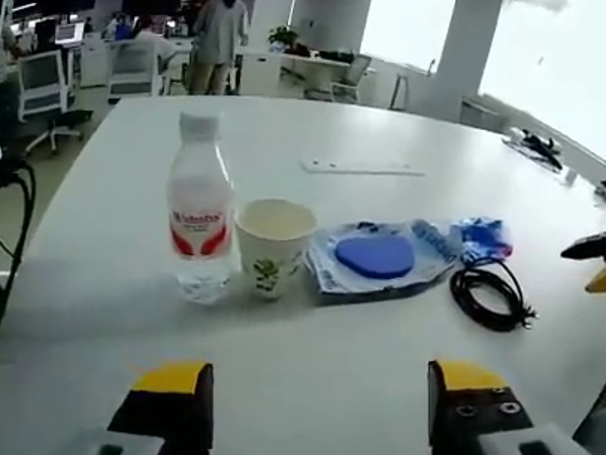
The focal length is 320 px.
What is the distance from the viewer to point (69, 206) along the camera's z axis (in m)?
0.37

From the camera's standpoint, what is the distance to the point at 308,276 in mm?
345

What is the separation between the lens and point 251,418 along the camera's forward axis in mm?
205

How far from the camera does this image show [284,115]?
2.851 ft

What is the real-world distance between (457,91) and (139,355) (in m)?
3.45

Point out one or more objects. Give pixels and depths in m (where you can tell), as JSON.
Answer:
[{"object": "clear bag", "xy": [433, 251]}, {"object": "red label", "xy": [200, 223], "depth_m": 0.233}, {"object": "blue packet", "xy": [469, 237], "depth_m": 0.450}, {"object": "white table", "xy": [327, 148], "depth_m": 0.696}, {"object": "paper cup", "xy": [272, 245], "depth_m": 0.265}, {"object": "coiled black cable", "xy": [491, 297]}]

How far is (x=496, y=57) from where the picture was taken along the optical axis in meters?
2.28

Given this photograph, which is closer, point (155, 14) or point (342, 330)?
point (342, 330)

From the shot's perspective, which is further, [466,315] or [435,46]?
[435,46]

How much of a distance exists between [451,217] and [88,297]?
0.56m

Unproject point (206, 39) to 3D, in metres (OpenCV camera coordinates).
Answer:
(-0.846, -1.601, 2.259)

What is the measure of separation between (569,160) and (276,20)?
5513 mm

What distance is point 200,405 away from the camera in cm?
8.0

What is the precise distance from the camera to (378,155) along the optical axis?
0.72 meters

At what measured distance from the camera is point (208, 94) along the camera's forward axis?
2679 mm

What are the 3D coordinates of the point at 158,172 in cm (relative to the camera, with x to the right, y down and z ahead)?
(-24.5, -9.3, 49.0)

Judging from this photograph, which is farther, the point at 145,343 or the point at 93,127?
the point at 93,127

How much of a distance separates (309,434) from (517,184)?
0.92 metres
